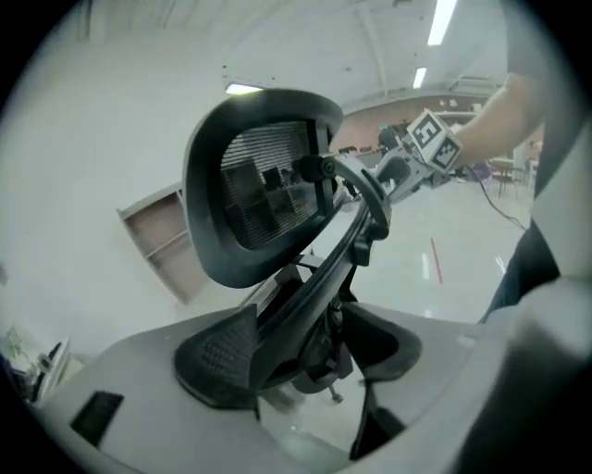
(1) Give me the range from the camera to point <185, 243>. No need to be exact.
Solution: Approx. 0.8 m.
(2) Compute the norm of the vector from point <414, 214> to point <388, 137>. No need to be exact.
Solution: Approx. 2.1 m.
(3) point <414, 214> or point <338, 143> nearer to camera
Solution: Point <414, 214>.
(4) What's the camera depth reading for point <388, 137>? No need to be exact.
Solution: Approx. 2.6 m.
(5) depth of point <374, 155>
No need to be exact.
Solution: Approx. 2.1 m.
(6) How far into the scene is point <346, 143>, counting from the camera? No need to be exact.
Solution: Approx. 4.6 m.
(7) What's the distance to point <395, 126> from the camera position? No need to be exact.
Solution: Approx. 3.3 m.
